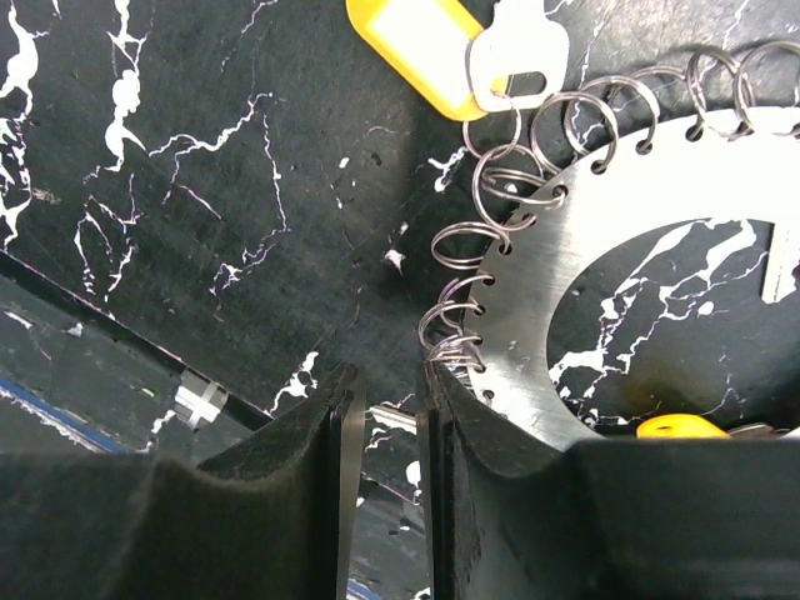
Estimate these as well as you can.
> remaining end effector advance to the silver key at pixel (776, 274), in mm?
13mm
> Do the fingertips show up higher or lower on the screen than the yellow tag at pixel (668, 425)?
higher
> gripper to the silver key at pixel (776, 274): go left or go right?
right
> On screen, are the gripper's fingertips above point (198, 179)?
no
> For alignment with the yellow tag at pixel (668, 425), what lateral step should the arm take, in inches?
3.9in right
